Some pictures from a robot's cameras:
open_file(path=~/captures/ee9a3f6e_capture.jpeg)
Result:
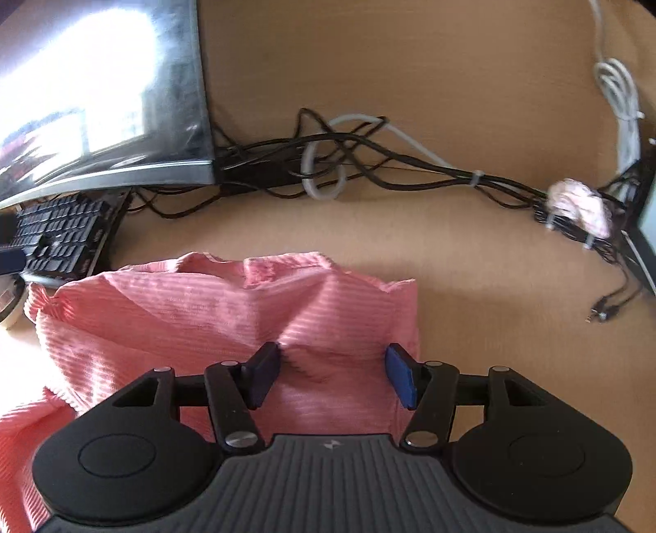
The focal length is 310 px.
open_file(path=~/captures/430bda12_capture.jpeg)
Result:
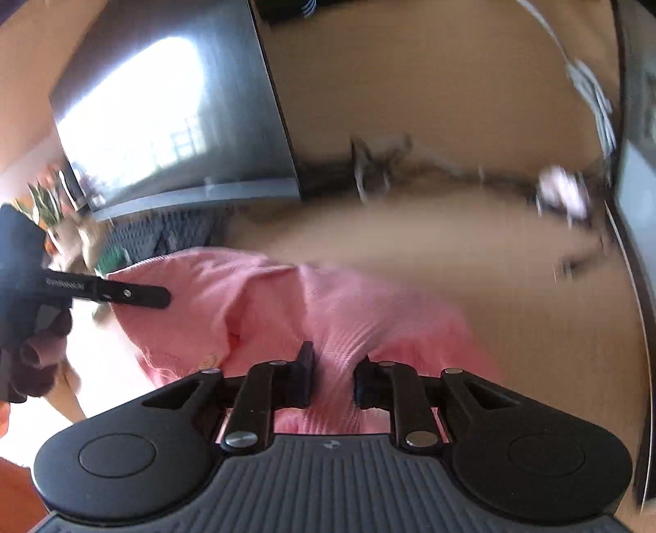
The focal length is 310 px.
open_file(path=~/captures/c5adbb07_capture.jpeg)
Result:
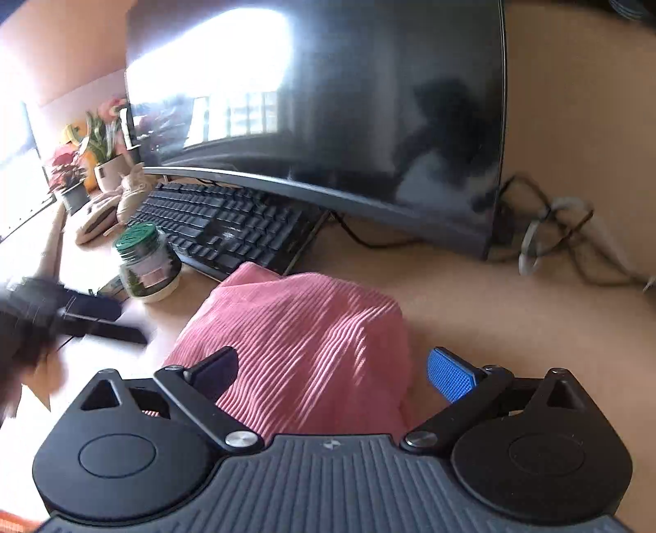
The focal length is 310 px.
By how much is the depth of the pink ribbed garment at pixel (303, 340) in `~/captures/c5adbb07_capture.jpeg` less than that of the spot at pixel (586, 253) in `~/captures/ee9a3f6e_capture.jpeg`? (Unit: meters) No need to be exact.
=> 0.06 m.
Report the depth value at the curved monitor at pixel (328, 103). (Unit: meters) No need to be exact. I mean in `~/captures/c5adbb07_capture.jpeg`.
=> 0.21 m.
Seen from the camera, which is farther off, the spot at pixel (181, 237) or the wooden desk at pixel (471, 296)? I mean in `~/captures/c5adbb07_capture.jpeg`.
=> The spot at pixel (181, 237).
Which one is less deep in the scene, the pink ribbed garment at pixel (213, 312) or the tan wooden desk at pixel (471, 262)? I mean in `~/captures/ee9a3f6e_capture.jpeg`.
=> The pink ribbed garment.
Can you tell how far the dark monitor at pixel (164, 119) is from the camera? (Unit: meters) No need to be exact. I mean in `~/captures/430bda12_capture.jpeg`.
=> 0.32 m.
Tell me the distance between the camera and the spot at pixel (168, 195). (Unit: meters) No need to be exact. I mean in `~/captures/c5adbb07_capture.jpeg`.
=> 0.46 m.
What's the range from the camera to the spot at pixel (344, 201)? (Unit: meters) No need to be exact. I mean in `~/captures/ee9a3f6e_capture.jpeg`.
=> 0.31 m.
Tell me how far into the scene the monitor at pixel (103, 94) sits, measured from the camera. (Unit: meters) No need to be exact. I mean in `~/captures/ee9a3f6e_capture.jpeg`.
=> 0.16 m.
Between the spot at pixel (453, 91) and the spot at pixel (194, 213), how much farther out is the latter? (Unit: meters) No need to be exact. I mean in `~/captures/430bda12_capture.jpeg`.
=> 0.14 m.
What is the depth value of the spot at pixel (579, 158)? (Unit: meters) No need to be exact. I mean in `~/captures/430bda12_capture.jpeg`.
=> 0.29 m.
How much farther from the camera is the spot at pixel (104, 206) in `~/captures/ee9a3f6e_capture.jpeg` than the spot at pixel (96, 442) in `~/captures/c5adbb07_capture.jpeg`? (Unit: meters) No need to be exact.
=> 0.22 m.
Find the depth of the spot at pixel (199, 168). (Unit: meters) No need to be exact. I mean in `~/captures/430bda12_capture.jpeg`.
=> 0.36 m.
